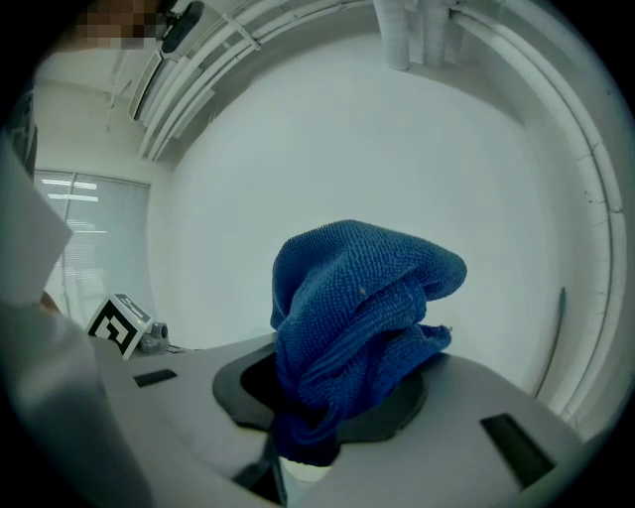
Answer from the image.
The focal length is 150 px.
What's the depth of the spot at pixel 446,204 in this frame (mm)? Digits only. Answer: 417
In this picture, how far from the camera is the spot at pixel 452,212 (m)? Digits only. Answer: 0.409
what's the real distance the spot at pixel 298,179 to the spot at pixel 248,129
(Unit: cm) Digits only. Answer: 64.6
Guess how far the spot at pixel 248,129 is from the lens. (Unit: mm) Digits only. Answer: 796
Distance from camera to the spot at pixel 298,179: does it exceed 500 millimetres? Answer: Yes
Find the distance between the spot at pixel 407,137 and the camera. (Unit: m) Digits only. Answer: 0.453
